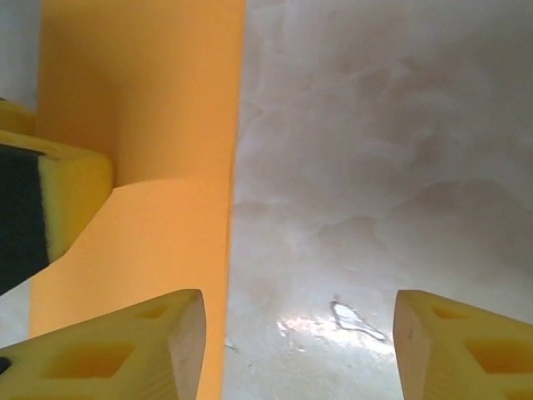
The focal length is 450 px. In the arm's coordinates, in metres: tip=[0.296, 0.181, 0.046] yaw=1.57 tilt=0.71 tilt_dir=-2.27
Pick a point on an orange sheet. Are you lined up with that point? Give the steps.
Orange sheet: pixel (143, 15)
Going straight down, the gripper lands at: (372, 268)
Offset right in the image: about -0.090 m
Offset up in the image: about 0.083 m
Image right, in the arm's axes = (cos(yaw), sin(yaw)) = (cos(1.57), sin(1.57)) = (0.001, 1.000)
Image up, in the arm's axes = (-sin(yaw), cos(yaw)) = (-1.000, 0.001)
Move = offset right * image right + offset up * image up = -0.090 * (0.001, 1.000) + 0.083 * (-1.000, 0.001) = (-0.083, -0.090) m
Target = tip + move = (0.296, 0.181) + (-0.083, -0.090) = (0.213, 0.091) m
Distance to move = sqrt((-0.083)^2 + (-0.090)^2) = 0.122 m
Lined up (within 0.02 m)? 0.122 >= 0.02, so no
